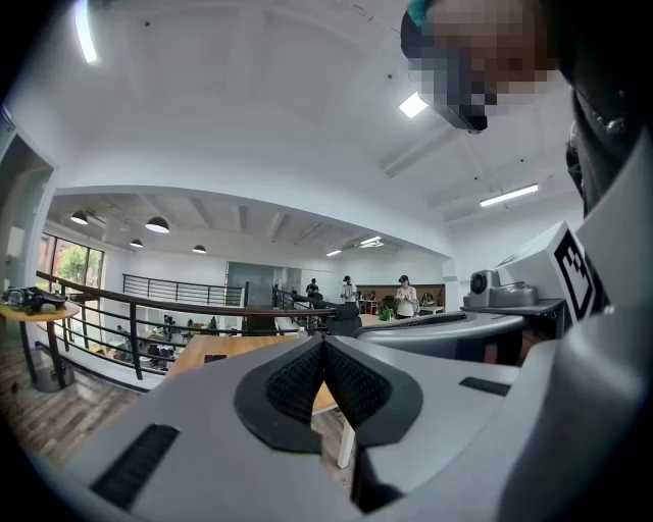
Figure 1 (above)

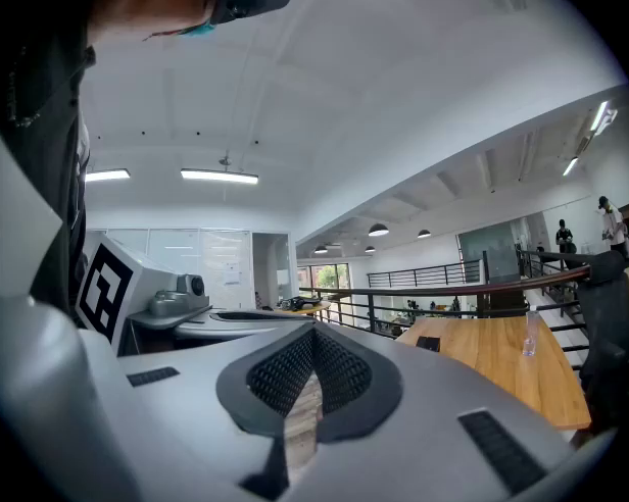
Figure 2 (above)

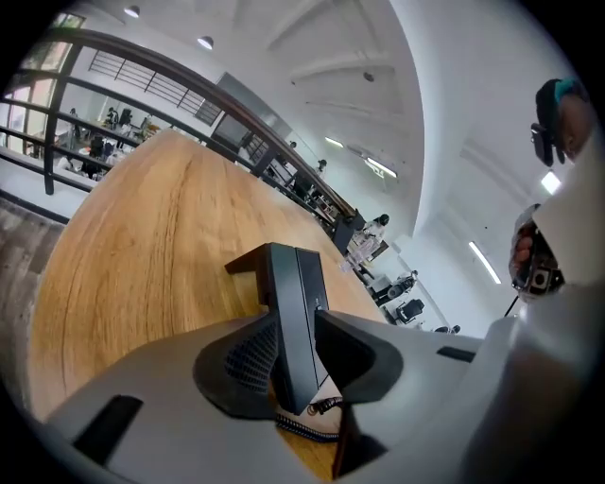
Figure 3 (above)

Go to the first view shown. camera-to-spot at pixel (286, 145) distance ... 1.8 m
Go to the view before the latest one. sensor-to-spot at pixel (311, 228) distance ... 3.2 m
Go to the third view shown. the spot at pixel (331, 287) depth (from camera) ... 0.4 m
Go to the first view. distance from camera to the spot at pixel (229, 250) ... 6.2 m
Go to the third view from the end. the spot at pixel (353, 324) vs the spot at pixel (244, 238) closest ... The spot at pixel (353, 324)
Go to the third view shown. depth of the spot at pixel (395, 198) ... 4.6 m
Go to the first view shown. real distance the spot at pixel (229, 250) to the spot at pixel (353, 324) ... 6.5 m
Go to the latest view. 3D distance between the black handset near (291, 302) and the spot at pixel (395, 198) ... 5.9 m
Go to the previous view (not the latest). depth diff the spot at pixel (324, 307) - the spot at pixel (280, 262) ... -1.8 m
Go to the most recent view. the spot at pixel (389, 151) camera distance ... 3.4 m
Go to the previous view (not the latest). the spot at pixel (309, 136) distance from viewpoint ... 2.5 m
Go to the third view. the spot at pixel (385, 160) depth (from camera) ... 3.8 m
